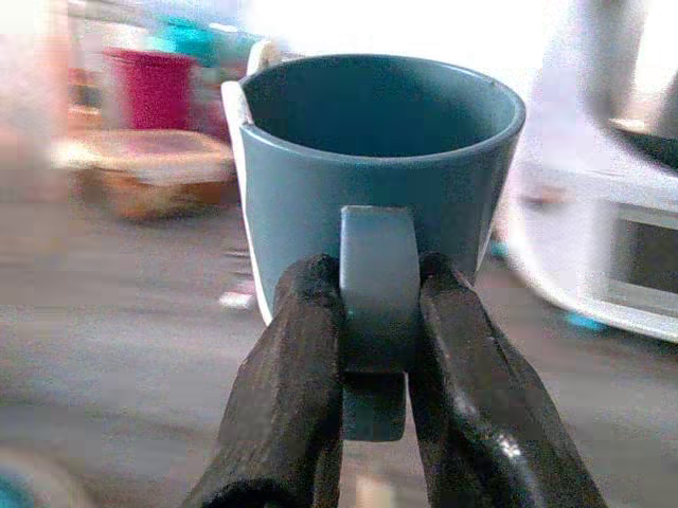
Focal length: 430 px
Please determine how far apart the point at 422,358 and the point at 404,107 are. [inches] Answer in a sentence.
The segment joining the point at 422,358 and the point at 404,107 has a length of 4.0 inches.
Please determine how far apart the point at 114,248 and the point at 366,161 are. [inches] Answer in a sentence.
The segment joining the point at 114,248 and the point at 366,161 has a length of 13.5 inches.
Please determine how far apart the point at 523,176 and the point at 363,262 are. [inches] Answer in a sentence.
The segment joining the point at 523,176 and the point at 363,262 has a length of 11.8 inches.
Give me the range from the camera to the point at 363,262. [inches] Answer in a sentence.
The camera is separated from the point at 363,262 by 3.1 inches.
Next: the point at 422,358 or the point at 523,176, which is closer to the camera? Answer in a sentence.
Between the point at 422,358 and the point at 523,176, the lens is nearest to the point at 422,358.
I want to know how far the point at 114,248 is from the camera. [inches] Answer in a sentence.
The point at 114,248 has a depth from the camera of 14.3 inches.
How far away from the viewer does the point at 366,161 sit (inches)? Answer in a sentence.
The point at 366,161 sits 3.2 inches from the camera.
